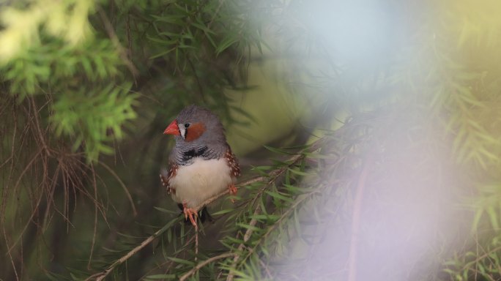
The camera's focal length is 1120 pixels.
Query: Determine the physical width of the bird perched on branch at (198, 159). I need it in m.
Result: 0.051 m
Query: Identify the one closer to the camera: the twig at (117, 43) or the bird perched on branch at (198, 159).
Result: The twig
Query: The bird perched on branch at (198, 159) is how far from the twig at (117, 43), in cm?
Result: 19.2 cm
